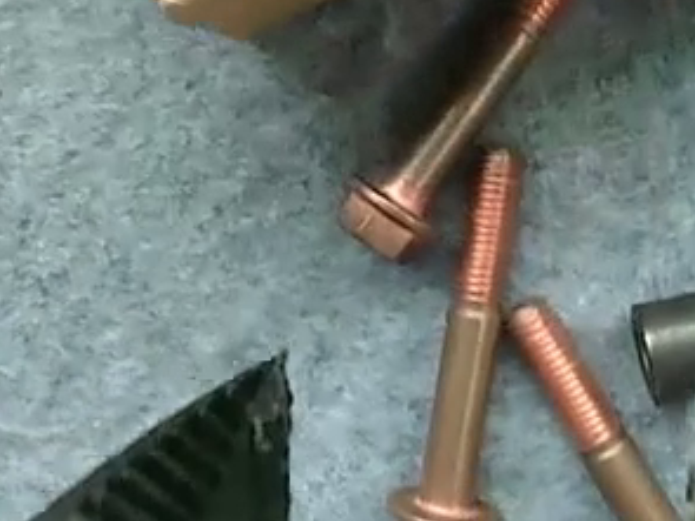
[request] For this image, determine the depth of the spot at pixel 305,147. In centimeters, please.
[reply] Looks like 19.5cm.
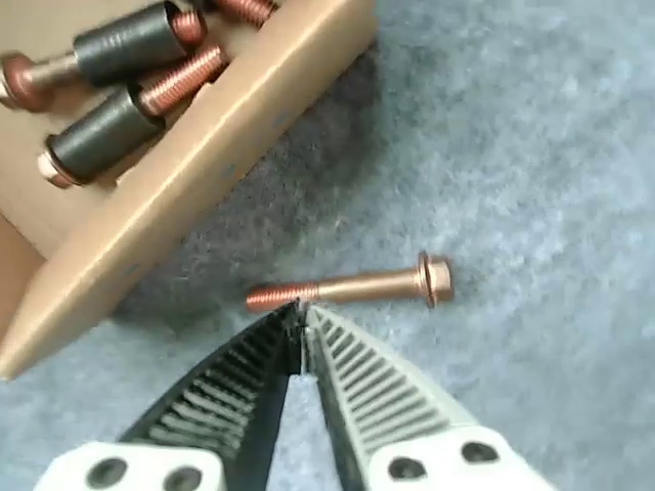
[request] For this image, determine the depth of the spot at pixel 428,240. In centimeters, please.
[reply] Looks like 16.1cm.
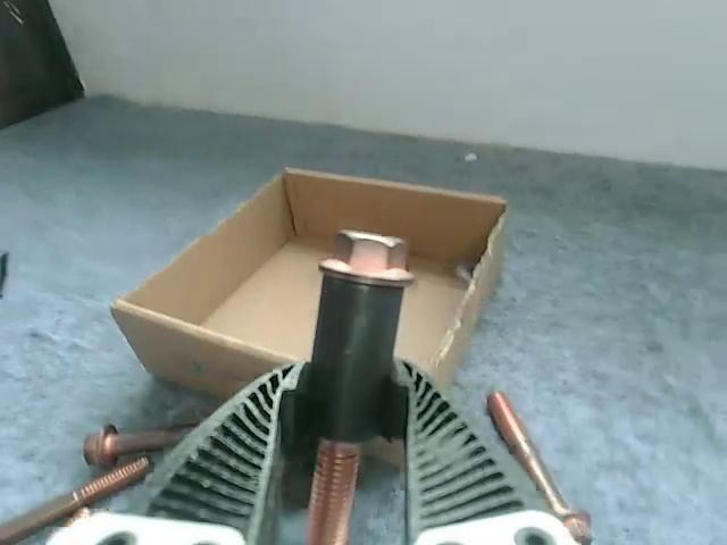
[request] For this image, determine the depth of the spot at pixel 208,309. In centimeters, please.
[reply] Looks like 30.3cm.
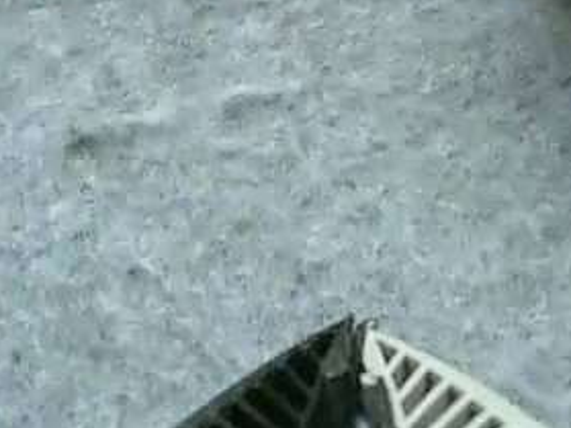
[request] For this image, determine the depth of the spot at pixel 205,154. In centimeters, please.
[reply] Looks like 18.1cm.
